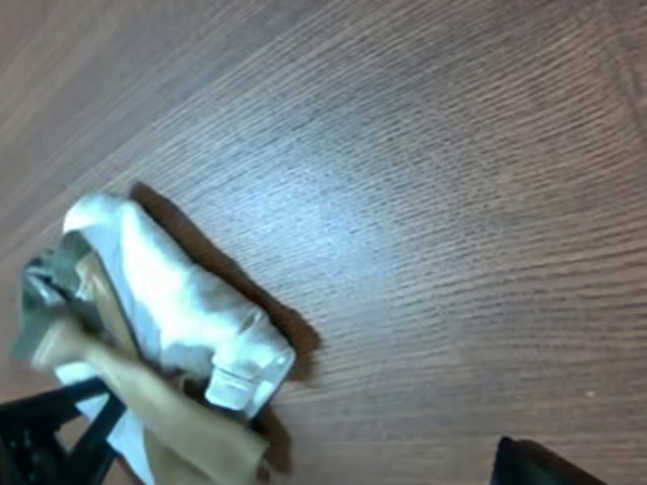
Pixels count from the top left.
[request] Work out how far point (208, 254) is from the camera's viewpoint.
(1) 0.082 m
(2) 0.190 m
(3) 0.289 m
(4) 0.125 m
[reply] (3)
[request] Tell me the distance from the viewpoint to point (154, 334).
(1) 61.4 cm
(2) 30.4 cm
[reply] (2)
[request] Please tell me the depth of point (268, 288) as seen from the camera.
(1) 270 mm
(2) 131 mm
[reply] (1)
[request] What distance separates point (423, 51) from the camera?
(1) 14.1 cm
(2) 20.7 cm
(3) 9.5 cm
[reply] (2)
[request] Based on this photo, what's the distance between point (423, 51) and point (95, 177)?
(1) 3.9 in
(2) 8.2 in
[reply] (2)
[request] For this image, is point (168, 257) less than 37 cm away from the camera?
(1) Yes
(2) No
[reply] (1)
